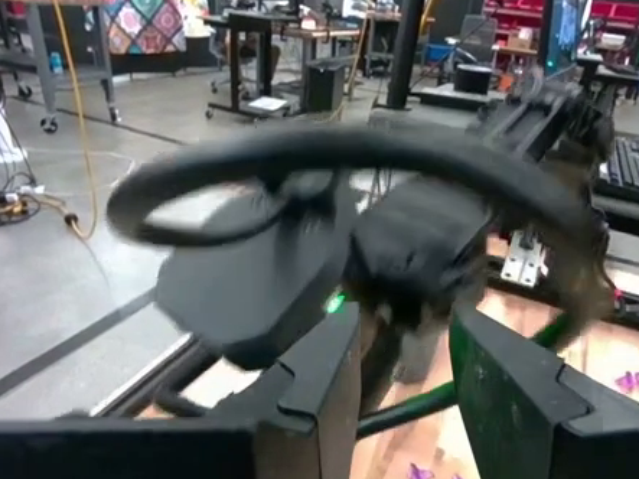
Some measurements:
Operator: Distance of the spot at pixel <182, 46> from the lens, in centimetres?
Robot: 585.5 cm
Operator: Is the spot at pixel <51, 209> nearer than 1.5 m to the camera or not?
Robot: no
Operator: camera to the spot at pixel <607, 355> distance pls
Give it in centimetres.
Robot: 56.4 cm
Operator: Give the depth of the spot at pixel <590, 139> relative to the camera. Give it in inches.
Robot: 13.9 in
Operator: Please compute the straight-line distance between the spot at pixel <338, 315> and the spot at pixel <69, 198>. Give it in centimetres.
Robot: 313.6 cm
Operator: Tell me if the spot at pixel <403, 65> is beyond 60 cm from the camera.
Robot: yes
